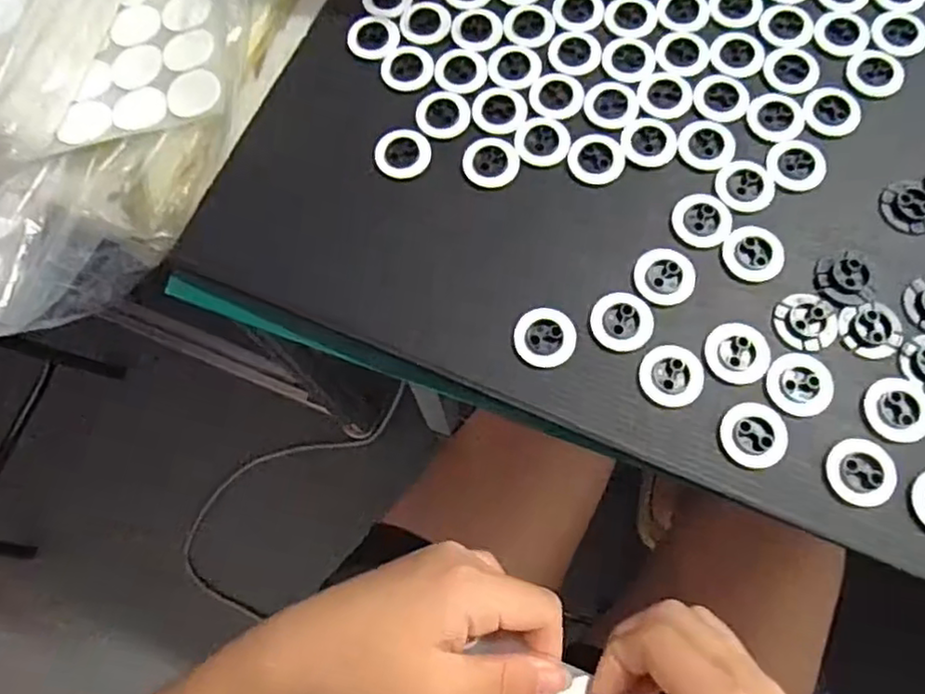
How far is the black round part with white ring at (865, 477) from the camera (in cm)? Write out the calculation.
Opposite edges: (824, 472), (896, 472)
True span ≈ 3.1 cm
Span in pixels = 896 - 824 = 72 px
Focal length ≈ 650 px
Depth = focal length × true span / span in pixels = 650 × 3.1 / 72 = 28.0 cm
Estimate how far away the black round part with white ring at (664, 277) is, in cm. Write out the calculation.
Opposite edges: (632, 277), (695, 277)
True span ≈ 3.0 cm
Span in pixels = 695 - 632 = 63 px
Depth = focal length × true span / span in pixels = 650 × 3.0 / 63 = 31.0 cm
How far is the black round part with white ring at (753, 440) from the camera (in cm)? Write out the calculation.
Opposite edges: (718, 436), (788, 436)
True span ≈ 3.1 cm
Span in pixels = 788 - 718 = 70 px
Depth = focal length × true span / span in pixels = 650 × 3.1 / 70 = 28.8 cm
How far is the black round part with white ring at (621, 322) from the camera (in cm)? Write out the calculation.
Opposite edges: (588, 321), (654, 321)
True span ≈ 3.0 cm
Span in pixels = 654 - 588 = 66 px
Depth = focal length × true span / span in pixels = 650 × 3.0 / 66 = 29.5 cm
